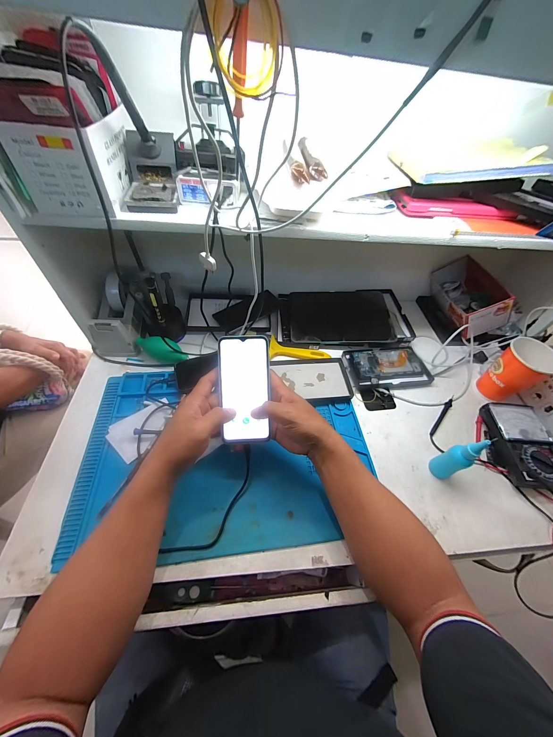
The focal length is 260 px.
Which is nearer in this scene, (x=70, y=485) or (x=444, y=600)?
(x=444, y=600)

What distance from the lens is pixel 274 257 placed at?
2.179 feet

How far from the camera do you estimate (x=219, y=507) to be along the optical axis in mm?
401

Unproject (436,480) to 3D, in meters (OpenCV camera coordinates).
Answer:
(0.276, 0.193, 0.455)

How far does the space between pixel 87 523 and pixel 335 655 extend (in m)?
0.445

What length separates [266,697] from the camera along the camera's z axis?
324 millimetres

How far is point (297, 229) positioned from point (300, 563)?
48.4cm

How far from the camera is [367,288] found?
72.4 centimetres

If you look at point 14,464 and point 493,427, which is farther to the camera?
point 14,464

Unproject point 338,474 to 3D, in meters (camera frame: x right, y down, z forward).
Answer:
(0.085, 0.145, 0.360)

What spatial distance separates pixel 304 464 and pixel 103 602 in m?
0.301

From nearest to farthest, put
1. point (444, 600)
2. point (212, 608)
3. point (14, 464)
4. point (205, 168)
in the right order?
point (444, 600), point (212, 608), point (205, 168), point (14, 464)

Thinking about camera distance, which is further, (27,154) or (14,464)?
(14,464)

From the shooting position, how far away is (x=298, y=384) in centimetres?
53.8

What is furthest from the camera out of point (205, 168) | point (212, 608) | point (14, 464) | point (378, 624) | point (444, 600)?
point (14, 464)

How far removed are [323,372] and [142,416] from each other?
361 mm

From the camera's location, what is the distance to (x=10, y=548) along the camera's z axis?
0.357 meters

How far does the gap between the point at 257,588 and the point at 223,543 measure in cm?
12.9

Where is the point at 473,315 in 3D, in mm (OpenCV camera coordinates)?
(446, -120, 596)

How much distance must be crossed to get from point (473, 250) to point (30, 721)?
3.313 ft

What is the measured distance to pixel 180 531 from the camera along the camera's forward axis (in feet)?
1.237

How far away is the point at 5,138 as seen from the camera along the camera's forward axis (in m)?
0.292

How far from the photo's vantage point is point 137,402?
49.7cm
